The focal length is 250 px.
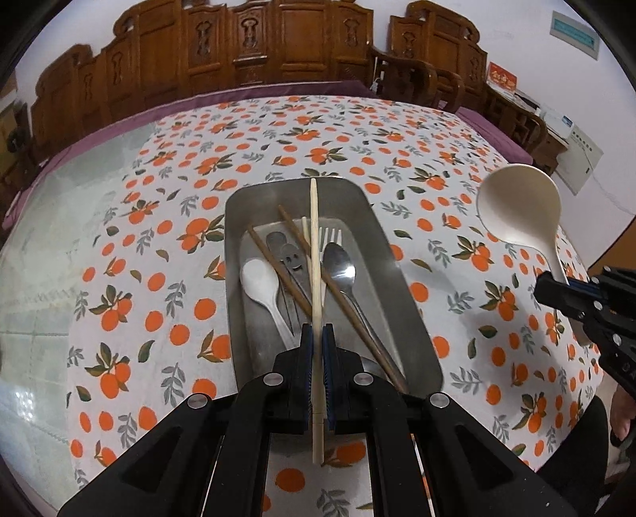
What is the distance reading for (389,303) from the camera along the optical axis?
19.6 cm

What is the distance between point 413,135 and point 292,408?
20.09 inches

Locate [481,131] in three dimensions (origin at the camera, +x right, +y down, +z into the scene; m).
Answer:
(0.709, -0.599, 0.750)

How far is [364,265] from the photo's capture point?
0.23 m

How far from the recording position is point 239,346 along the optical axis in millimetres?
152

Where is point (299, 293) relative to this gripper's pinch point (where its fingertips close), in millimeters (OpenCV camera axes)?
(-15, -16, 70)

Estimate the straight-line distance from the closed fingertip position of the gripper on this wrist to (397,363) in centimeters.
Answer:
9.5

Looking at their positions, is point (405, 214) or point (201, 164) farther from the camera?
point (201, 164)

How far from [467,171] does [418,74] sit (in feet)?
1.77

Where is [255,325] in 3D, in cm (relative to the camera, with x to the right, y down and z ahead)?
(-5.1, 4.5, 19.3)

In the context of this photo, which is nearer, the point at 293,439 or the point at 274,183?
the point at 293,439

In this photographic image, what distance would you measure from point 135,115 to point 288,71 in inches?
30.37

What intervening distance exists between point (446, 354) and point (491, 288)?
4.24 inches

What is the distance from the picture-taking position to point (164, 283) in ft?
0.68

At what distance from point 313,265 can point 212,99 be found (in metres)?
1.04

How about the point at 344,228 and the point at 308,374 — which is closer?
the point at 308,374

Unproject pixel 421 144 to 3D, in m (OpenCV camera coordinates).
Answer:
(0.200, -0.240, 0.393)

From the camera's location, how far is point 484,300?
0.22m

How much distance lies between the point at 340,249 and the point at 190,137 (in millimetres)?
374

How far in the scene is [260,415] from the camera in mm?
63

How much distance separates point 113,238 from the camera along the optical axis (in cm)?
23.1

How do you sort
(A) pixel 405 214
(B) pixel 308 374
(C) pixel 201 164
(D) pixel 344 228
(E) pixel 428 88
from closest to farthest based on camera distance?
(B) pixel 308 374 < (D) pixel 344 228 < (A) pixel 405 214 < (C) pixel 201 164 < (E) pixel 428 88

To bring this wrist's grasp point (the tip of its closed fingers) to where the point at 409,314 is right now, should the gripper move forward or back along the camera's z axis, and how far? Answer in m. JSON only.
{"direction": "forward", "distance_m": 0.035}

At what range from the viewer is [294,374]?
0.279 ft

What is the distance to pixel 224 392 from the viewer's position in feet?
0.53

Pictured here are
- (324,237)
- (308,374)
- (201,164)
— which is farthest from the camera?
(201,164)

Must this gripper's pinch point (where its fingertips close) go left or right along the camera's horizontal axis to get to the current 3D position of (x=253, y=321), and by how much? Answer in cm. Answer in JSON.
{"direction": "left", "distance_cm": 5.3}
